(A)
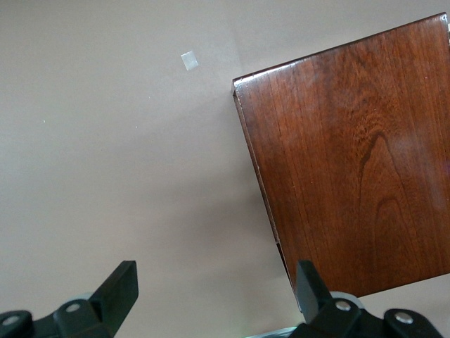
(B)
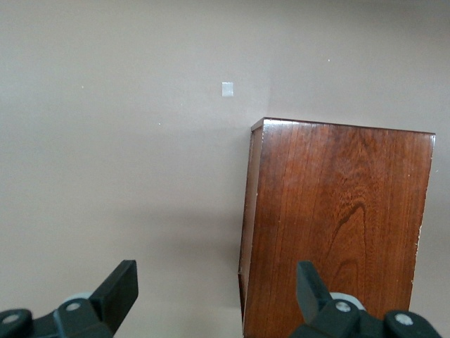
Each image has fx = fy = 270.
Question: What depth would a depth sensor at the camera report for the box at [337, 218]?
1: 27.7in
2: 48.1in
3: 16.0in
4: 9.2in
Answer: 3

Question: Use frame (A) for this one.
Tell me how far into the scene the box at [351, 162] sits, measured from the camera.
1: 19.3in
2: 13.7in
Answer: 2

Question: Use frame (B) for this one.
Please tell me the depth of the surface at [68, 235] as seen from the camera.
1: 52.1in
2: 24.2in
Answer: 2

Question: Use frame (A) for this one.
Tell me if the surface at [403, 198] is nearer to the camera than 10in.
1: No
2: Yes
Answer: 1

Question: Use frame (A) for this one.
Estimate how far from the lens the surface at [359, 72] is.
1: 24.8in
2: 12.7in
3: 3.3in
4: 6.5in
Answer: 2

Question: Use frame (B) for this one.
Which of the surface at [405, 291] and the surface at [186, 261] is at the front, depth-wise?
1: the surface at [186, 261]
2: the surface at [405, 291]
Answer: 2

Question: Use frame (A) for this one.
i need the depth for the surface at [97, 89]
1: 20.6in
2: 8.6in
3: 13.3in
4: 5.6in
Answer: 1

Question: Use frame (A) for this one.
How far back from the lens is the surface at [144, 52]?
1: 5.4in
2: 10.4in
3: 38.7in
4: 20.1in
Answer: 4

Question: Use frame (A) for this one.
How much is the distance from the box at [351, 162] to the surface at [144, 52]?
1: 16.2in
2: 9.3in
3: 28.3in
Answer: 1

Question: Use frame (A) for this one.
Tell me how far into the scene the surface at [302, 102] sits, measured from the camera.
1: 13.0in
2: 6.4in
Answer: 1

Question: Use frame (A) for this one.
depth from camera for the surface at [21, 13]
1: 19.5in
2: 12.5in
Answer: 1

